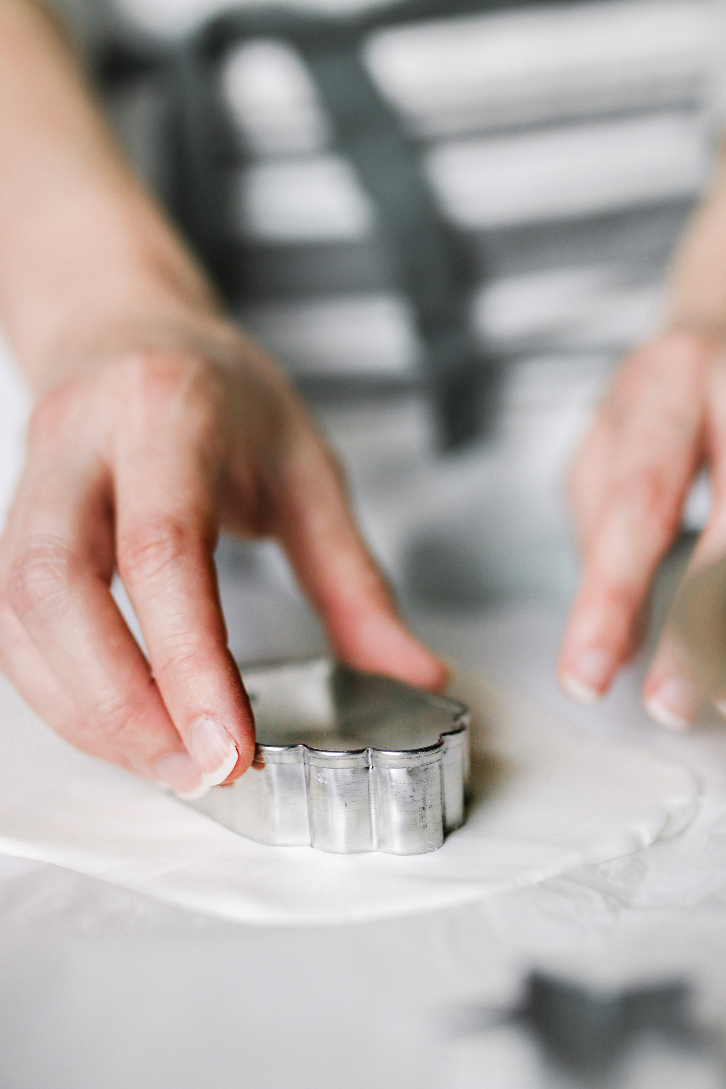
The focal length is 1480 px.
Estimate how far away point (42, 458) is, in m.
0.346
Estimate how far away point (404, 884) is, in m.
0.288
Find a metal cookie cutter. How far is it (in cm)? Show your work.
Pixel: (347, 763)
Edge pixels: (189, 803), (467, 768)
Apparent size = sqrt((467 - 189)^2 + (803 - 768)^2) = 280 px
Physical size: about 5.7 cm
Depth = focal length * physical size / apparent size = 1480 * 5.7 / 280 = 30.1 cm
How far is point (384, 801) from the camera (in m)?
0.293
